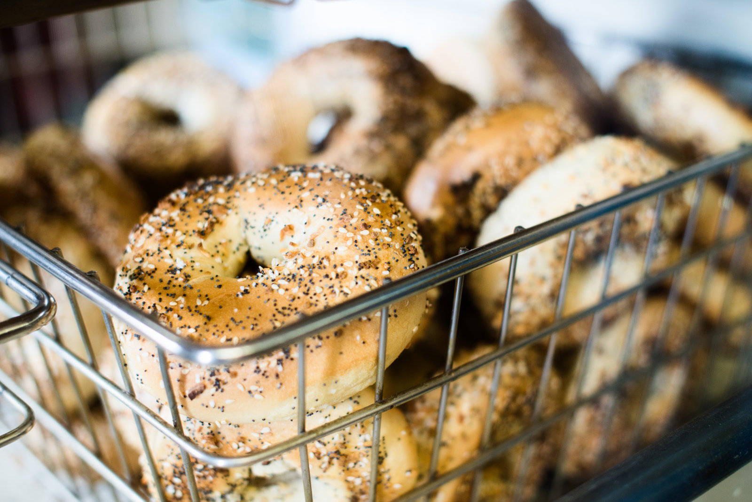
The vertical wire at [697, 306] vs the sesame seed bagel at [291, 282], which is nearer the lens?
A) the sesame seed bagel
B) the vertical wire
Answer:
A
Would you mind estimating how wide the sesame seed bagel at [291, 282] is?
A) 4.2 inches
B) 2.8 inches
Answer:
A
